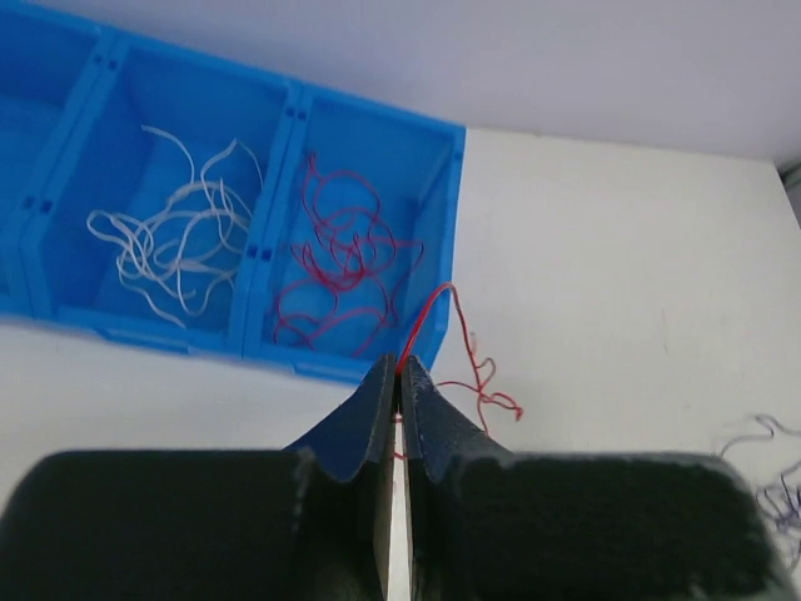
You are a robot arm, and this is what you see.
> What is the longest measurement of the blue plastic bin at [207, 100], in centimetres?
24.9 cm
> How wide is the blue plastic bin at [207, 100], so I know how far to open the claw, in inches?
6.0 in
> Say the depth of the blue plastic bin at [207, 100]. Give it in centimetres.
44.5 cm
